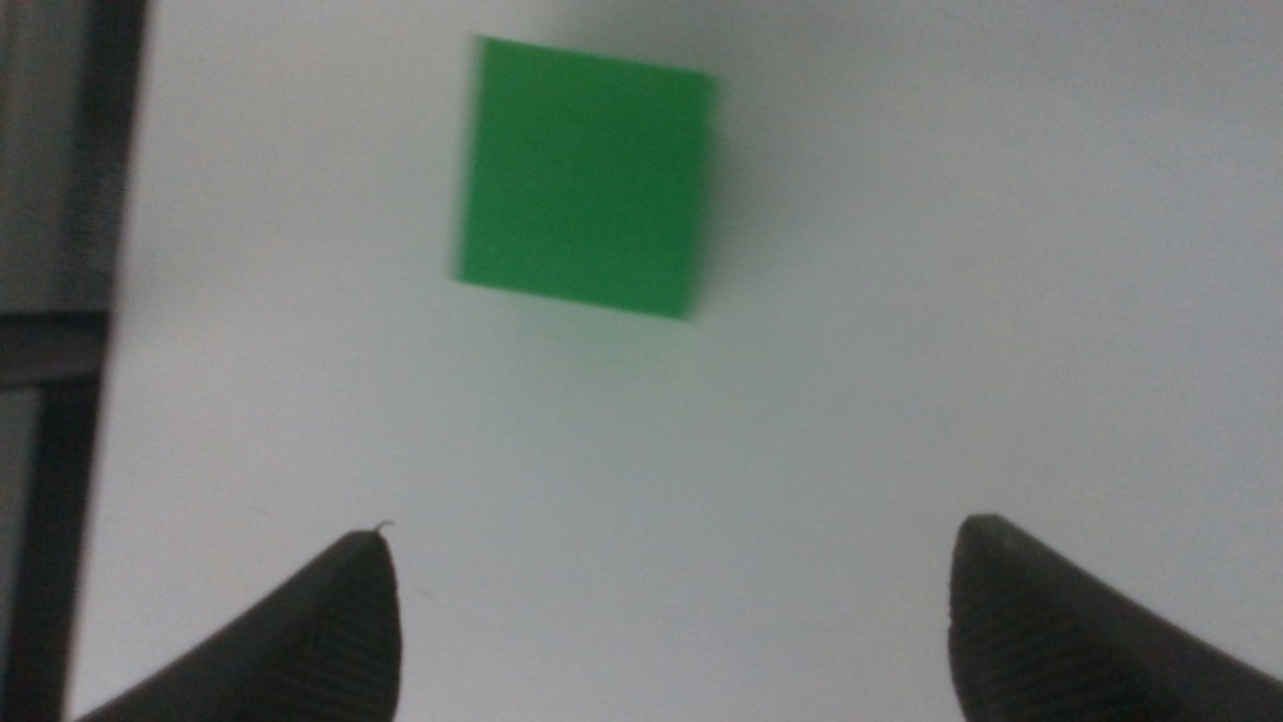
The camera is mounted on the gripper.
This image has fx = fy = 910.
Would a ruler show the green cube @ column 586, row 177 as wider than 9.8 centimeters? no
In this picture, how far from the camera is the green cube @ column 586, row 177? Looks like 7 inches.
